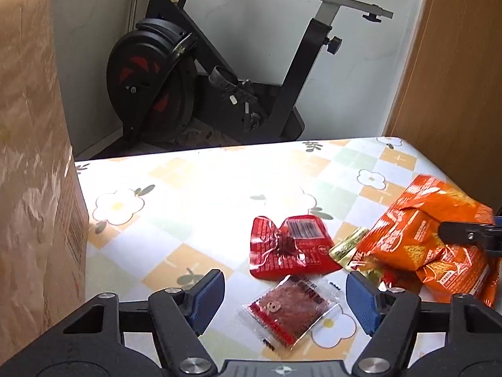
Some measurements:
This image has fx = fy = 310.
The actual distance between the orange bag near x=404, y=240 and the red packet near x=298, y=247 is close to 9.3 cm.
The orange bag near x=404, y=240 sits 24.8 cm from the camera.
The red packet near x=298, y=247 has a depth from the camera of 26.7 cm.
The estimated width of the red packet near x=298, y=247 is 7.6 cm.
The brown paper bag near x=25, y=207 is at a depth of 10.6 cm.
